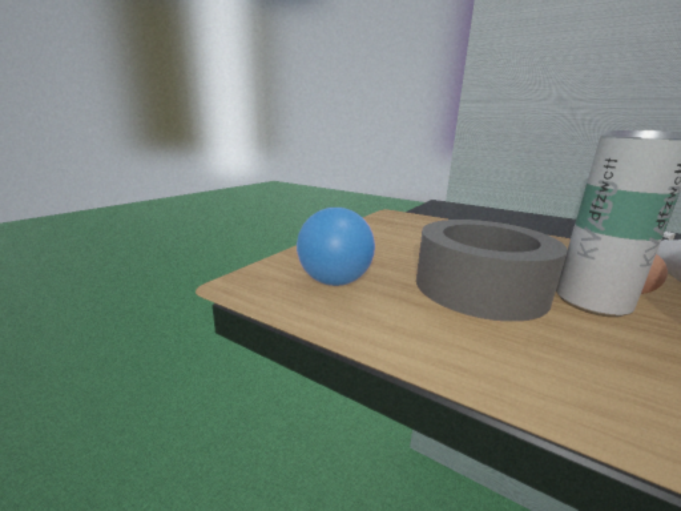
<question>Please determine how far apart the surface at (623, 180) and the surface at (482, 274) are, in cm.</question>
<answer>11.2</answer>
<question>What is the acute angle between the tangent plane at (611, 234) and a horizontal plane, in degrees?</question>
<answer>90</answer>
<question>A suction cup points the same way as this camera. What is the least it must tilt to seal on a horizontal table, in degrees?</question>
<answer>69</answer>
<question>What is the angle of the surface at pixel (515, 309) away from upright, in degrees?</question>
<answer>0</answer>
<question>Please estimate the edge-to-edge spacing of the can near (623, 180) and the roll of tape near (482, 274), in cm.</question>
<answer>0.6</answer>
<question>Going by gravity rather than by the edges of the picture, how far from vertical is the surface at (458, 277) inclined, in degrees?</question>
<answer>0</answer>
